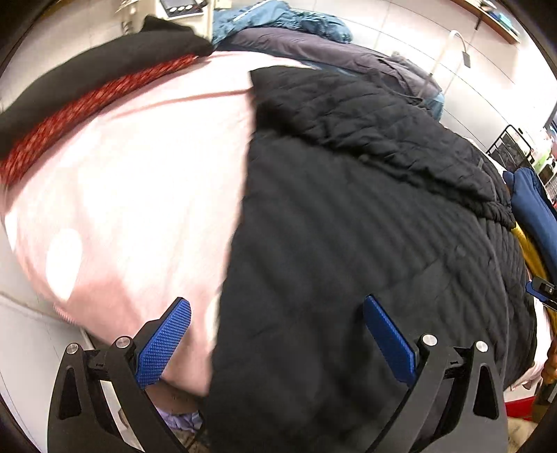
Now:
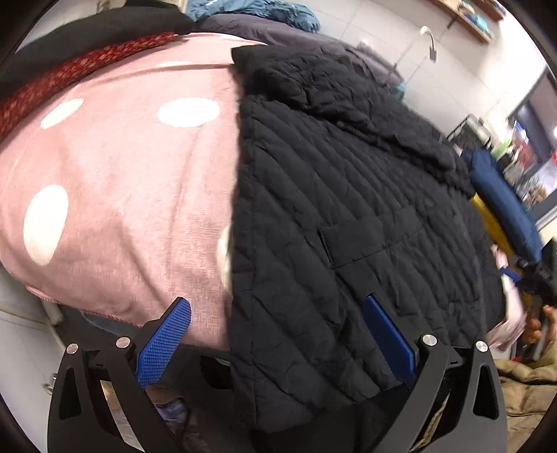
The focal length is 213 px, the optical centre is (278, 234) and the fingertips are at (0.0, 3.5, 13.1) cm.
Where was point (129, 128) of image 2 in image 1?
[138, 173]
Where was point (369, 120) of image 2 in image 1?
[398, 149]
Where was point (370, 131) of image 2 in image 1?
[399, 164]
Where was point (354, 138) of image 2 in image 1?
[379, 175]
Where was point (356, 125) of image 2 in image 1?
[383, 158]
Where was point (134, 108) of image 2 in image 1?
[145, 149]
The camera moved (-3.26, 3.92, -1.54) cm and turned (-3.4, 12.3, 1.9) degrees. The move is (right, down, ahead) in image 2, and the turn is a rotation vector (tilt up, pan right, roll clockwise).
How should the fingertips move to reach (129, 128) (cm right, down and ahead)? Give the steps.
Same point in image 1: (138, 173)
Lens distortion: too large to triangulate
Estimated depth ≈ 15.5 cm
Right of the camera ≈ -15.0 cm
Down from the camera ≈ -10.6 cm
Offset = (right, down, depth) − fingertips = (-15.0, -10.6, 15.5) − (0.0, 3.5, 13.1) = (-15.0, -14.1, 2.4) cm
Would the fingertips close on that exact spot? no
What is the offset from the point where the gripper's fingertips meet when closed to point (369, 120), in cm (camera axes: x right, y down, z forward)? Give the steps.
Same point in image 1: (398, 149)
Lens distortion: large, but it mostly cancels out here
With the camera's turn undone = (398, 149) rotated by (3.4, -12.3, -1.9) degrees = (343, 139)
Parallax in x = 343 − 369 = -26 px
Pixels from centre = 343 − 278 = 65 px
Depth = (focal length × move right − pixels from centre × move ahead) / parallax = (213 × (-3.26) − 65 × (-1.54)) / (-26) = (-694.38 − (-100.1)) / (-26) = -594.28 / (-26) = 22.9 cm
Right of the camera ≈ 11.9 cm
Down from the camera ≈ -14.8 cm
Offset = (right, down, depth) − fingertips = (11.9, -14.8, 22.9) − (0.0, 3.5, 13.1) = (11.9, -18.3, 9.8) cm
Would the fingertips close on that exact spot? no
